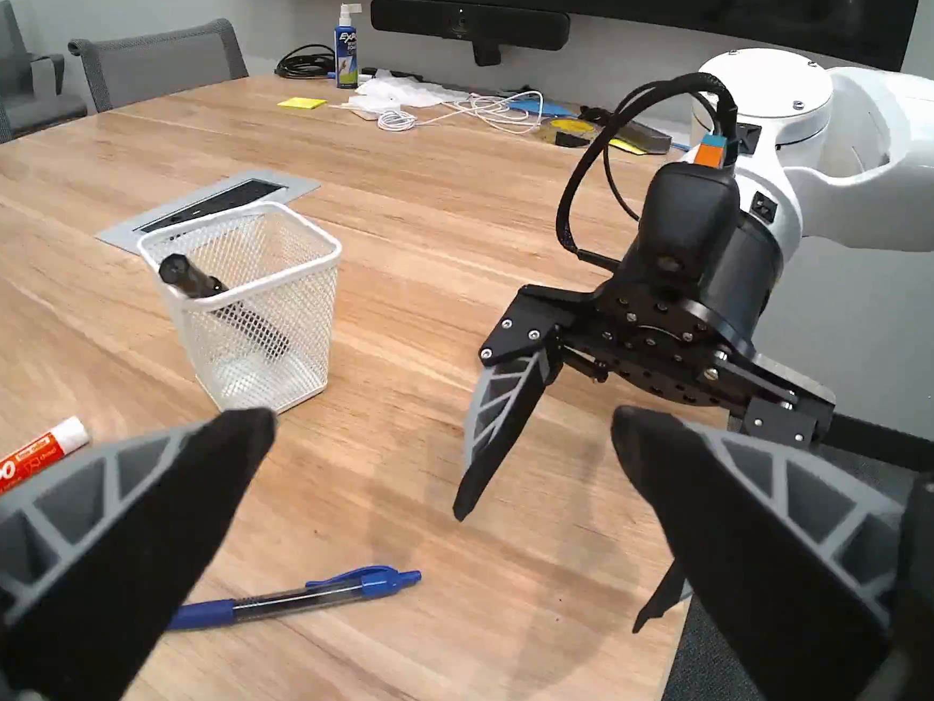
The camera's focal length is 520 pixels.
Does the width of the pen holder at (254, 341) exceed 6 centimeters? Yep
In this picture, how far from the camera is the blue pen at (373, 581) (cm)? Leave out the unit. 23.5
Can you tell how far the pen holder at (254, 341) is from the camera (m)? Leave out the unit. 0.282
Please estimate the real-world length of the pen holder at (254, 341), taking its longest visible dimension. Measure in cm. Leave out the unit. 13.3
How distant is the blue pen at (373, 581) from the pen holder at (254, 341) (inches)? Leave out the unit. 5.4
